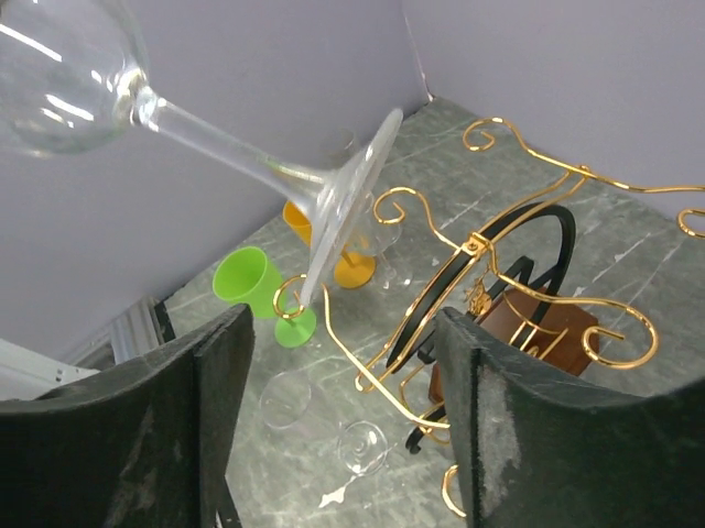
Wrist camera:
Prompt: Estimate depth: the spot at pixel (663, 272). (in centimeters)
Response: ~54.9 centimeters.

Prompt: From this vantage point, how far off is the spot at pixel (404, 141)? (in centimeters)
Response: ~86.5 centimeters.

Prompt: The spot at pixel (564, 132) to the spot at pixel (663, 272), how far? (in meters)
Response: ~0.251 meters.

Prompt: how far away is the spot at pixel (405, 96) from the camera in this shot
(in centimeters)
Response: ~91.5 centimeters.

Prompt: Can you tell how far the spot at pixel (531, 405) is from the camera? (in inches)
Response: ~2.8 inches.

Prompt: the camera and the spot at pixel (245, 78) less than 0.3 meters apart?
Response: No.

